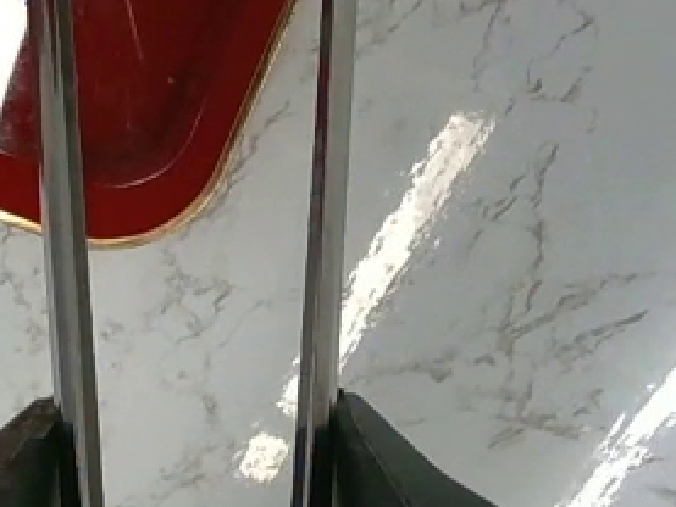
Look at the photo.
[INFO] closer to viewer the spot at pixel (428, 496) vs the spot at pixel (516, 86): The spot at pixel (428, 496).
[INFO] estimated depth of the spot at pixel (564, 413): 11 in.
[INFO] depth of the spot at pixel (32, 57): 8 in.
[INFO] camera range to the spot at pixel (67, 28): 8 in.
[INFO] estimated depth of the spot at pixel (306, 193): 9 in.
[INFO] depth reading for the spot at pixel (142, 123): 9 in.
